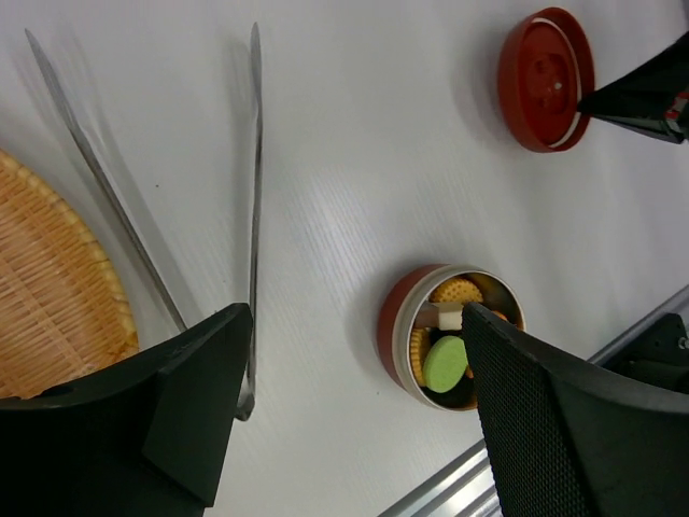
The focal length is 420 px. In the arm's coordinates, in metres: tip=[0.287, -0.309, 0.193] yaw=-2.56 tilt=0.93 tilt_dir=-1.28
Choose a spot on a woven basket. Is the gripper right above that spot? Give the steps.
Woven basket: at (66, 315)
Where the gripper would land: (268, 286)
Error right in the picture ≈ -0.128 m
Error up in the picture ≈ -0.015 m
Picture right, in the arm's axes = (cos(yaw), sin(yaw)) = (cos(-2.56), sin(-2.56)) = (-0.836, -0.549)
Picture up, in the arm's axes = (-sin(yaw), cos(yaw)) = (0.549, -0.836)
Move = error right · picture right + error up · picture up = -0.128 · (-0.836, -0.549) + (-0.015) · (0.549, -0.836) = (0.099, 0.083) m
Target = tip + move = (0.287, -0.309) + (0.099, 0.083) = (0.386, -0.226) m
Length of the move = √(0.099² + 0.083²) = 0.129 m
Lined up (within 0.02 m)? 0.129 ≥ 0.02, so no
